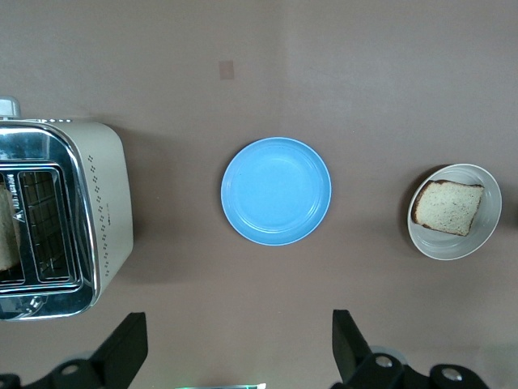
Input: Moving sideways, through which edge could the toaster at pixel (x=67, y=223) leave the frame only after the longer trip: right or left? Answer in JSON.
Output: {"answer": "right"}
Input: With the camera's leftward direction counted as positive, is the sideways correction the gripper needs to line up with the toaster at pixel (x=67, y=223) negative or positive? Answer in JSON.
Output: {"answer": "positive"}
